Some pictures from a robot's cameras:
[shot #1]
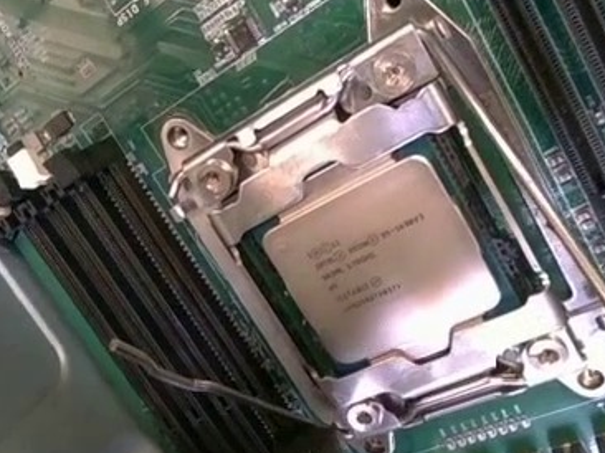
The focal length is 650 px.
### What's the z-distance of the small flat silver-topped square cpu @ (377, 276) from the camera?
about 14.8 cm

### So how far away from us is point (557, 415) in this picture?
about 15.7 cm

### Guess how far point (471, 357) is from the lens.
about 15.0 cm

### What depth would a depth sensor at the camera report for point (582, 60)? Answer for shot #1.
about 12.9 cm

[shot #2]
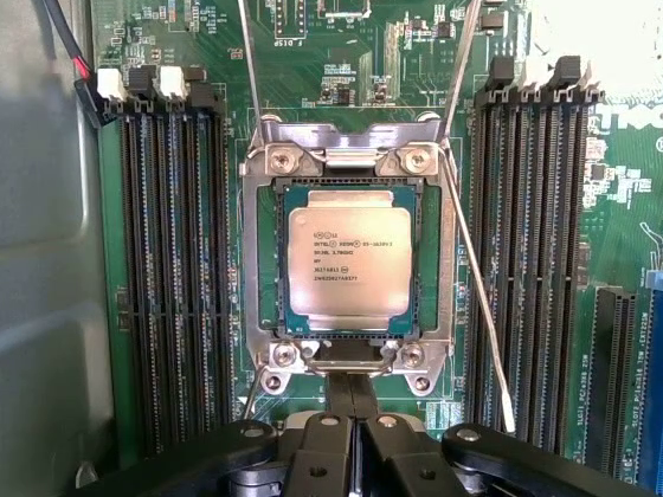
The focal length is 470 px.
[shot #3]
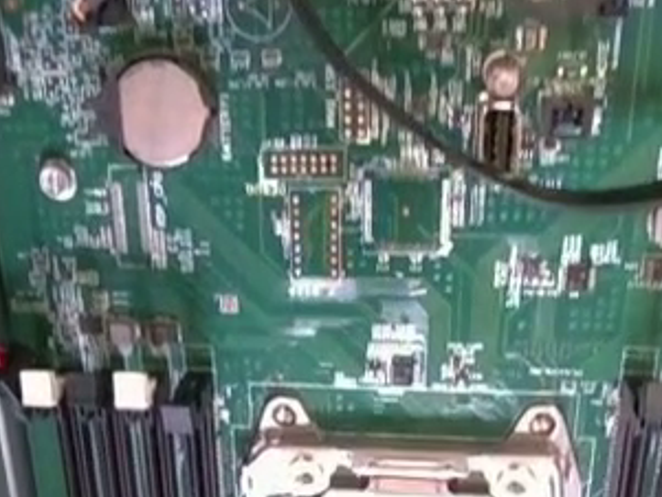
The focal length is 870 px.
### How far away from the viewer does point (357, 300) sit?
about 18.6 cm

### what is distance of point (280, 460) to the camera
about 19.1 cm

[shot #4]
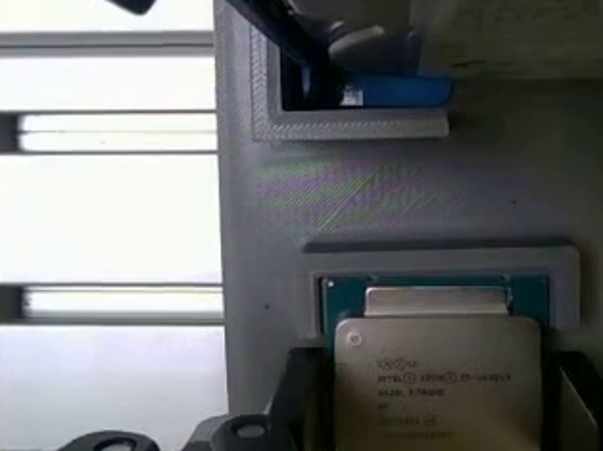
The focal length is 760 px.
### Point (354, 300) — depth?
about 15.3 cm

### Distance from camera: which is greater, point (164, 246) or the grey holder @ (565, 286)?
point (164, 246)

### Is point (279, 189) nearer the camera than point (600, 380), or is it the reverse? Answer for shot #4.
point (600, 380)

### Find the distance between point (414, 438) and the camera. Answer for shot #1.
about 17.0 cm

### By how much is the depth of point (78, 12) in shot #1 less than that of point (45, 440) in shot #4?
3.1 cm

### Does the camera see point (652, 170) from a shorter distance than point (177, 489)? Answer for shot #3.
yes

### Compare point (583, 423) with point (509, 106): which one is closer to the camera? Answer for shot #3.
point (509, 106)

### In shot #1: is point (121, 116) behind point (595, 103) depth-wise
yes

